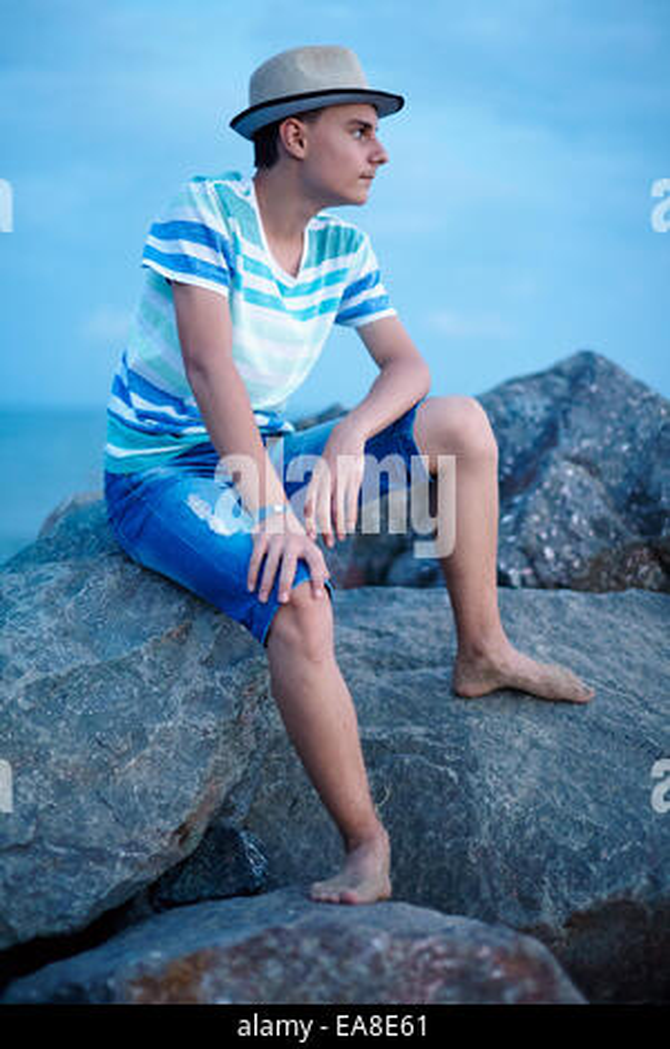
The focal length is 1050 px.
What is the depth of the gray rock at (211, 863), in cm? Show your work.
Edge pixels: (151, 888), (268, 868)
Actual size ~ 29.6 cm
Size in pixels = sqrt((268 - 151)**2 + (888 - 868)**2) = 119 px
Depth = focal length * actual size / size in pixels = 1050 * 29.6 / 119 = 261.2 cm
